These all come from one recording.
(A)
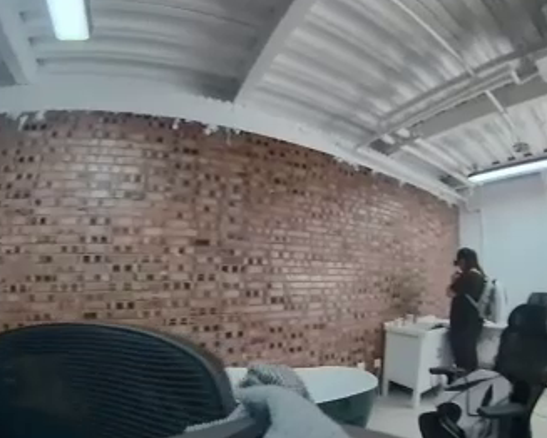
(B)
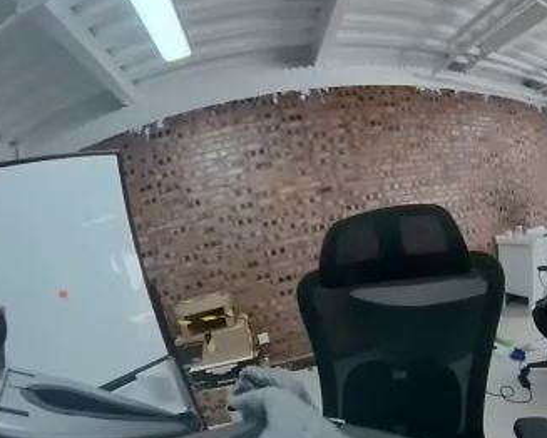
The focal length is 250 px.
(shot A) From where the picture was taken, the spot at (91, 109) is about 1.58 m away.
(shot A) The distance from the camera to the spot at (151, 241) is 1.56 m.
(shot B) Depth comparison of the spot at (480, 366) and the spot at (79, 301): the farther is the spot at (79, 301).
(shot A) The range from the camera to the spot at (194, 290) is 1.59 m.
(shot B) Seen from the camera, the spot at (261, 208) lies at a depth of 2.06 m.
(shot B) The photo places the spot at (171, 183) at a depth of 2.06 m.
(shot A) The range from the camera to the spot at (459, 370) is 1.04 m.
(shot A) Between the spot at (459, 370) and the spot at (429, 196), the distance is 2.41 m.
